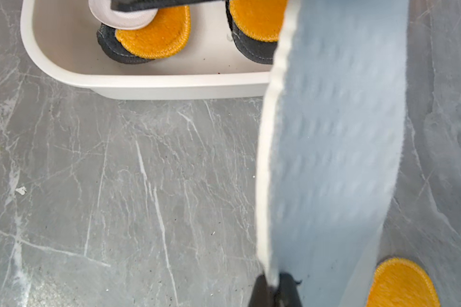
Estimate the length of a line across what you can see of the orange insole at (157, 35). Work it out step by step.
Real size ≈ 5.6 cm
Edge pixels: (127, 50), (190, 21)
Size in the image = √((190 − 127)² + (50 − 21)²) = 69 px
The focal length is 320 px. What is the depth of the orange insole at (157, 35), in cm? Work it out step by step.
Distance = focal length × real size / size in the image = 320 × 5.6 / 69 = 26.0 cm
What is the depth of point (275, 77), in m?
0.082
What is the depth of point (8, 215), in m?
0.247
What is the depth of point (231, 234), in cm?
25.8
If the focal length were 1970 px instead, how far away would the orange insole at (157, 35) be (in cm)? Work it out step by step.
Distance = focal length × real size / size in the image = 1970 × 5.6 / 69 = 159.9 cm
